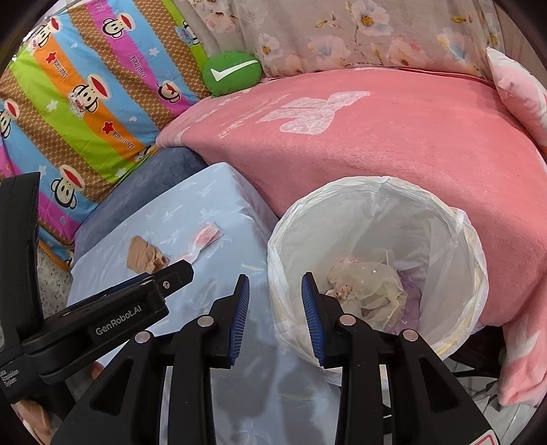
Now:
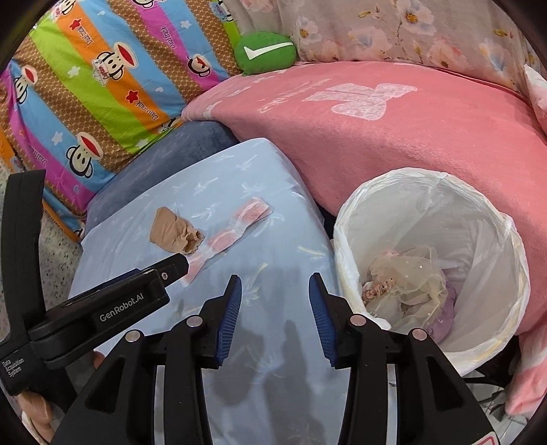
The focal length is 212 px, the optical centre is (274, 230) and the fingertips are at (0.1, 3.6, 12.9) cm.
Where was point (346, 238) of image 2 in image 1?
[279, 253]
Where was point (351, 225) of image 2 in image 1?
[288, 240]
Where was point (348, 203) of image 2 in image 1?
[282, 221]
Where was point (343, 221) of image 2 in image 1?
[275, 239]
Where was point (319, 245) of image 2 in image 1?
[259, 261]
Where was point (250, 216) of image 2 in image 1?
[203, 240]
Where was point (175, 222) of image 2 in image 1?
[146, 249]
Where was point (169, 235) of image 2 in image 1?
[141, 261]
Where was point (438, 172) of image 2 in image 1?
[379, 176]
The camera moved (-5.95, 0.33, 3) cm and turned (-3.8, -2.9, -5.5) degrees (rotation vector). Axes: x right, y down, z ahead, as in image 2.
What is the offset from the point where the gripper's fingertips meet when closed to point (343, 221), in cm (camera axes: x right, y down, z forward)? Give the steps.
Match in image 1: (275, 239)
Lens distortion: small
Corrected for the turn = (275, 239) rotated by (3.8, 2.9, 5.5) degrees = (286, 226)
Shift in x = 286 - 343 = -57 px
Pixels from centre = 286 - 274 = 12 px
Depth = (focal length × move right - pixels from centre × move ahead) / shift = (212 × (-5.95) - 12 × 3) / (-57) = (-1261.4 - 36) / (-57) = -1297.4 / (-57) = 22.8 cm
Right of the camera ≈ 7.6 cm
Down from the camera ≈ -1.0 cm
From the fingertips = (right, down, depth) - fingertips = (7.6, -1.0, 22.8) - (0.1, 3.6, 12.9) = (7.5, -4.6, 9.9) cm
Is that point where the fingertips would close? no
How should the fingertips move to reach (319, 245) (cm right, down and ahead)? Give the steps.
Match in image 1: (259, 261)
Lens distortion: small
Corrected for the turn = (259, 261) rotated by (3.8, 2.9, 5.5) degrees = (268, 246)
Shift in x = 268 - 319 = -51 px
Pixels from centre = 268 - 274 = -6 px
Depth = (focal length × move right - pixels from centre × move ahead) / shift = (212 × (-5.95) - (-6) × 3) / (-51) = (-1261.4 - (-18)) / (-51) = -1243.4 / (-51) = 24.4 cm
Right of the camera = (x - centre x) × depth / focal length = (319 - 274) × 24.4 / 212 = 5.2 cm
Down from the camera = (y - centre y) × depth / focal length = (245 - 230) × 24.4 / 212 = 1.7 cm
From the fingertips = (right, down, depth) - fingertips = (5.2, 1.7, 24.4) - (0.1, 3.6, 12.9) = (5.1, -1.9, 11.5) cm
Is that point where the fingertips would close? no
